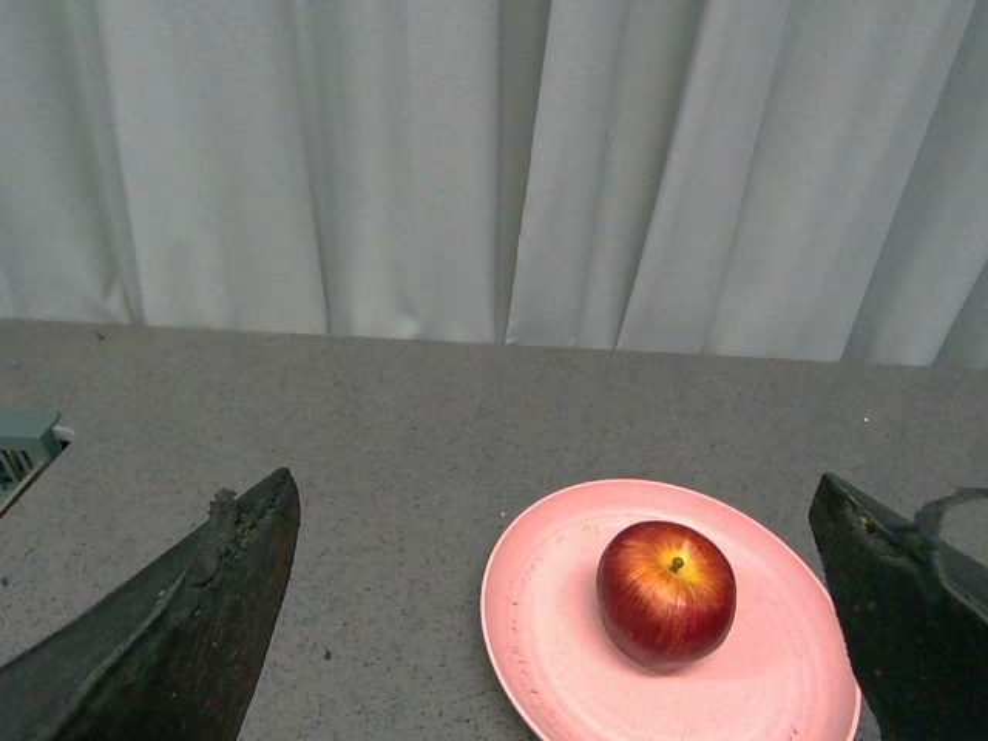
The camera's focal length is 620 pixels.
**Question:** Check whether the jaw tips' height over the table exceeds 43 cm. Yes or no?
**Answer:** No.

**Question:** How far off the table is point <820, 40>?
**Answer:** It's 32.2 cm up.

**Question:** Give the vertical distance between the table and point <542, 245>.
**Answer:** It's 12.4 cm up.

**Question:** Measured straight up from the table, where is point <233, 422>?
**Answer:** It's 0.0 cm up.

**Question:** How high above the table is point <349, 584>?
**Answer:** It's 0.0 cm up.

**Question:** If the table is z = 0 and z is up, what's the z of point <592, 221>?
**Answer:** Its height is 14.8 cm.

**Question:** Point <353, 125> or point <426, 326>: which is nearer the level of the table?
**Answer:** Point <426, 326> is lower.

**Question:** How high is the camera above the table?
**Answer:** The camera is at 34.9 cm.

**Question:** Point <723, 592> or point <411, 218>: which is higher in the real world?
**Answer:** Point <411, 218> is higher.

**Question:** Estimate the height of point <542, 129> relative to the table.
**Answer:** It's 23.5 cm up.

